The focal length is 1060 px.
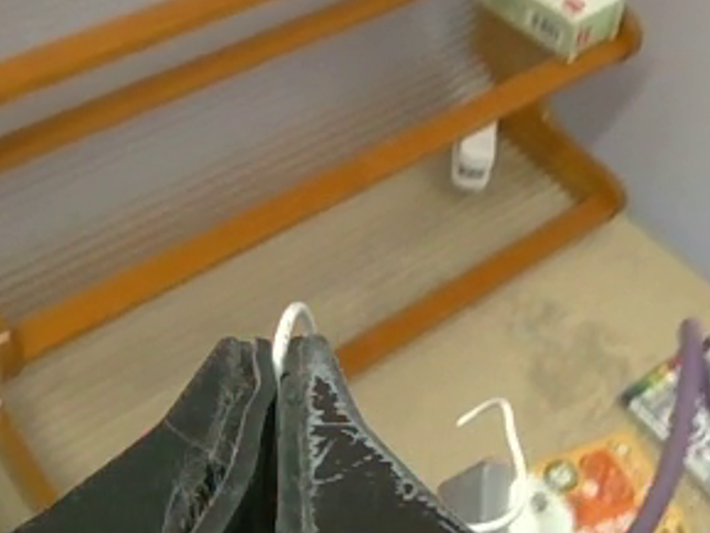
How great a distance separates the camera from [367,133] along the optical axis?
843mm

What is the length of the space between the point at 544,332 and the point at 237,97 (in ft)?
0.917

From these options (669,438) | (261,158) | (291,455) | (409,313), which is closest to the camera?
(291,455)

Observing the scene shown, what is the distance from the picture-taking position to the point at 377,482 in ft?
0.305

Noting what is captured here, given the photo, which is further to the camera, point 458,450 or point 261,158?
point 261,158

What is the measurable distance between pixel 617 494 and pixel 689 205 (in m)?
0.271

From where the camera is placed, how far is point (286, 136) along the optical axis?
81.7cm

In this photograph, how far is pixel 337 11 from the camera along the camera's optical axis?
718 millimetres

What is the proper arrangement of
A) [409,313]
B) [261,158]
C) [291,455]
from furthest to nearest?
[261,158] → [409,313] → [291,455]

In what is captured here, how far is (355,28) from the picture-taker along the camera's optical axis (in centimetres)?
77.6

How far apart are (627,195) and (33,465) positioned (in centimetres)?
48.4

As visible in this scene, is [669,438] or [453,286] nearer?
[669,438]

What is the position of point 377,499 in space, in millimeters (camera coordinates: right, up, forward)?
(2, -19, 89)

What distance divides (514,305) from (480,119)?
17.0 cm

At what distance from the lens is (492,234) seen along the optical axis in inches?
32.63

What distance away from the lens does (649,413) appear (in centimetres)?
73.8

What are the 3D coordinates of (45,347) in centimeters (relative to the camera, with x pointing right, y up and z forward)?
(-15.6, -4.0, 53.4)

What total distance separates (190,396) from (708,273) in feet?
2.628

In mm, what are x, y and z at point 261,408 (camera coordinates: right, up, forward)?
(-10, -15, 112)

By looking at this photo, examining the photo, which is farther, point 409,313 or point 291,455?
point 409,313

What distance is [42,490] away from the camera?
618 mm

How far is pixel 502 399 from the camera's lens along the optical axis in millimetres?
738

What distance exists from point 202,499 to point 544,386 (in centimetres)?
67.9
